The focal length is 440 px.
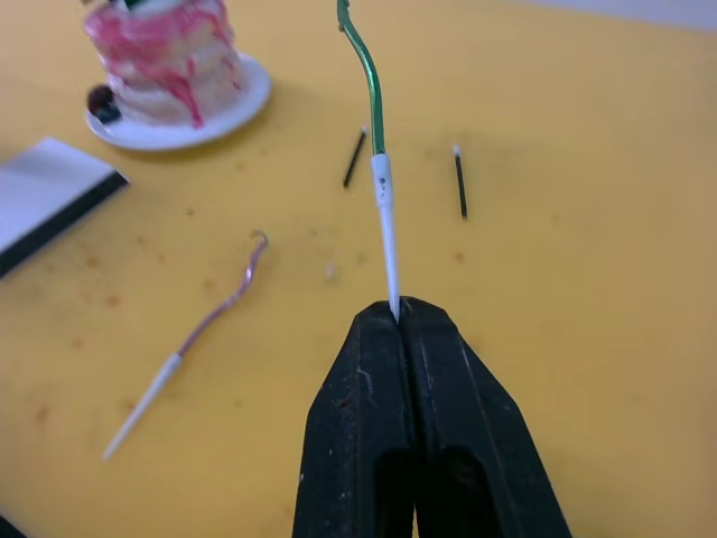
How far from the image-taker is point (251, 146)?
0.941ft

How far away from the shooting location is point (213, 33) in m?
0.24

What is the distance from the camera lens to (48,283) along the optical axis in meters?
0.22

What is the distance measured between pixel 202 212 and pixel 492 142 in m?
0.18

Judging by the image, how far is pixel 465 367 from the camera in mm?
70

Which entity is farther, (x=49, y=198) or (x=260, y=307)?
(x=49, y=198)

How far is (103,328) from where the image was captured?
0.20 metres

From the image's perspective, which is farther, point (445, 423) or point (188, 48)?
point (188, 48)

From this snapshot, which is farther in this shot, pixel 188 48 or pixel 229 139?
pixel 229 139

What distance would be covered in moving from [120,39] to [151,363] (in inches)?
7.00

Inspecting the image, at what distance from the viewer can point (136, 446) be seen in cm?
17.1

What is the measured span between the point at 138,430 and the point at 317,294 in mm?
95

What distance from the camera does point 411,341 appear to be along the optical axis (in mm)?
76

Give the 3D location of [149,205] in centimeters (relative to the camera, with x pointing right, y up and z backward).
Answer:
(-12.1, 3.6, -25.4)

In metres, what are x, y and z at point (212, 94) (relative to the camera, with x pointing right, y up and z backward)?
(-0.086, 0.103, -0.259)

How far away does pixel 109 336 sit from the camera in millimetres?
201

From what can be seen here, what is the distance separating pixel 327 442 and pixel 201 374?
145 mm

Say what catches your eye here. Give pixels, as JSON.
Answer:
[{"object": "greenish candle", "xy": [376, 112]}]
